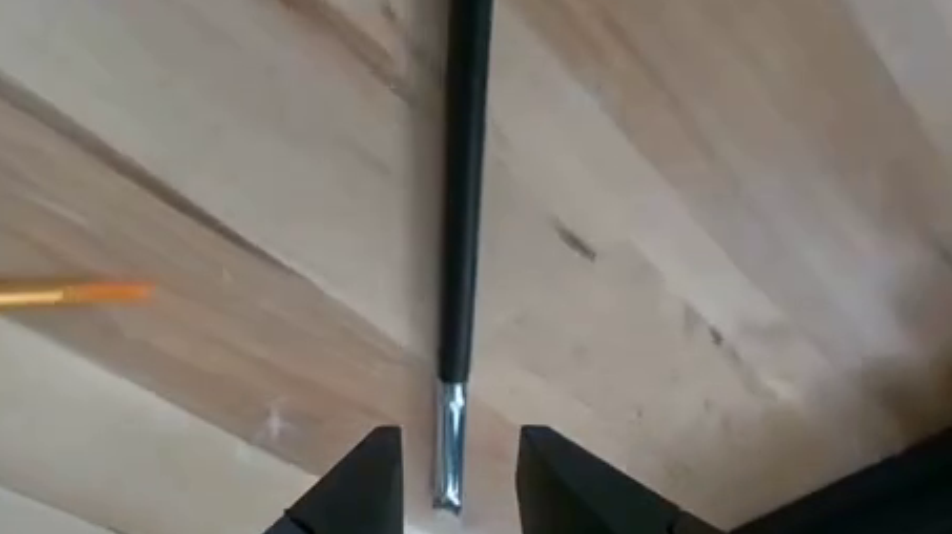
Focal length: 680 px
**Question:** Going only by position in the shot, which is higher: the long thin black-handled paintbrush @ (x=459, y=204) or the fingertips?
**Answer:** the long thin black-handled paintbrush @ (x=459, y=204)

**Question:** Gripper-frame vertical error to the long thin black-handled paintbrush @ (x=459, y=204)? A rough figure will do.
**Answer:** up: 4 centimetres

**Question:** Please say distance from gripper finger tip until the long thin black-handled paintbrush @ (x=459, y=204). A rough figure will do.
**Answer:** 4 centimetres

